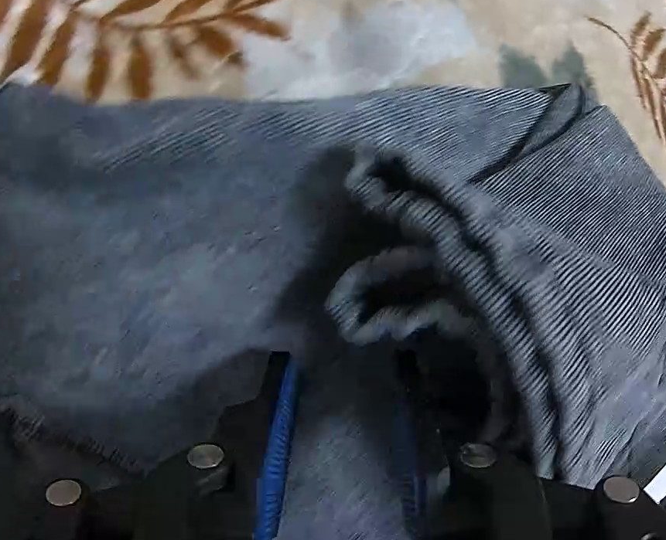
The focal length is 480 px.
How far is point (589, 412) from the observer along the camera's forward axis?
0.355 ft

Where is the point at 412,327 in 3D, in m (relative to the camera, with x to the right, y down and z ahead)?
(0.020, 0.015, 0.119)

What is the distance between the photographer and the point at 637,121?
0.23 m

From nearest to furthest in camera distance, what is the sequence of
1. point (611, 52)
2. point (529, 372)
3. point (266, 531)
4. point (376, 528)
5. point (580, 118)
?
1. point (266, 531)
2. point (529, 372)
3. point (376, 528)
4. point (580, 118)
5. point (611, 52)

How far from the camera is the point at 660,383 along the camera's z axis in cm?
13.0

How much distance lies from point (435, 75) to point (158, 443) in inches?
6.35

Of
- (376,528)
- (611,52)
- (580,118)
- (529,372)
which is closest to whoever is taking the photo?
(529,372)

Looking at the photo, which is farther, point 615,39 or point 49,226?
point 615,39

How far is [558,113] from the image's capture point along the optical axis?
0.543 feet

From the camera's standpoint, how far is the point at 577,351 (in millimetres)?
109

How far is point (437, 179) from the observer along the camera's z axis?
0.12 meters

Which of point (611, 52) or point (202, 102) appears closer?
point (202, 102)

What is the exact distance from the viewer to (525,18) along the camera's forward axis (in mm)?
216

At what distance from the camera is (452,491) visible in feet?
0.24

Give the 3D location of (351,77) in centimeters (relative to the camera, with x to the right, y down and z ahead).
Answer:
(0.7, -7.1, 16.7)

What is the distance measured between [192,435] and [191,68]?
0.12m

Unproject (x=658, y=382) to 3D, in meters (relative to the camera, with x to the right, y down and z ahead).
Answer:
(0.108, 0.039, 0.129)

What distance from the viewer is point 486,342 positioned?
4.45 inches

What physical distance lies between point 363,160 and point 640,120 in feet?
0.71

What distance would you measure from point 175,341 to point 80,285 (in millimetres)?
30

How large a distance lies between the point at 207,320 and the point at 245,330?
1.1 cm

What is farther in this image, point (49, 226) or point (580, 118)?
point (580, 118)

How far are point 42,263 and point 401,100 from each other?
11.5 cm
